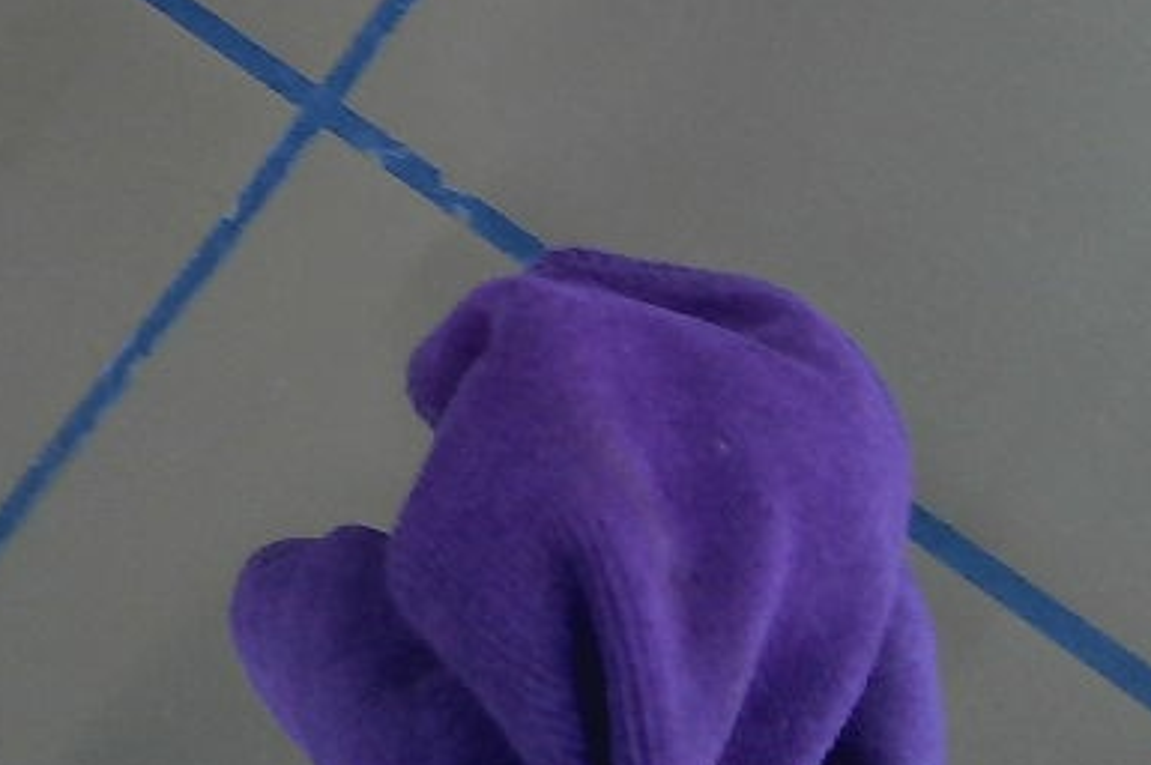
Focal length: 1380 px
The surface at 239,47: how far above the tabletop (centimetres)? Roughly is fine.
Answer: 0 cm
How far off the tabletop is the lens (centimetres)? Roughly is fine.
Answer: 42 cm
